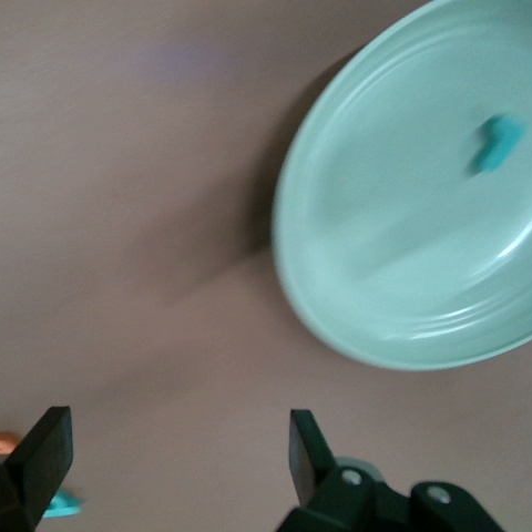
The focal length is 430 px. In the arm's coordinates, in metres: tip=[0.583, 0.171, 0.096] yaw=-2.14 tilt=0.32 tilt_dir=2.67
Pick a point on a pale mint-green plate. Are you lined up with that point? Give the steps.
Pale mint-green plate: pixel (420, 261)
Going straight down, the gripper lands at: (186, 297)
Gap right in the image: about 0.136 m
Gap up in the image: about 0.022 m
Image right, in the arm's axes = (cos(yaw), sin(yaw)) = (cos(-2.14), sin(-2.14)) = (-0.539, -0.842)
Image up, in the arm's axes = (-sin(yaw), cos(yaw)) = (0.842, -0.539)
Move = gap right * image right + gap up * image up = 0.136 * (-0.539, -0.842) + 0.022 * (0.842, -0.539) = (-0.055, -0.126) m
Target = tip + move = (0.583, 0.171) + (-0.055, -0.126) = (0.528, 0.045) m
Length of the move = sqrt((-0.055)^2 + (-0.126)^2) = 0.137 m
Lined up (within 0.02 m)? 0.137 >= 0.02, so no
